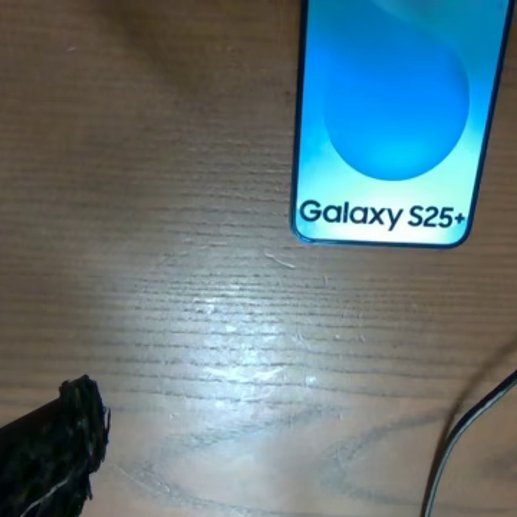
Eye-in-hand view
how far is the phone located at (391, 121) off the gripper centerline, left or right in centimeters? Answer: 2.7cm right.
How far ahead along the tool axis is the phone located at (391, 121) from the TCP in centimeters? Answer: 10.9cm.
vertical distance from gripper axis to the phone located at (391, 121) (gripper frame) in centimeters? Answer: 4.2cm up.
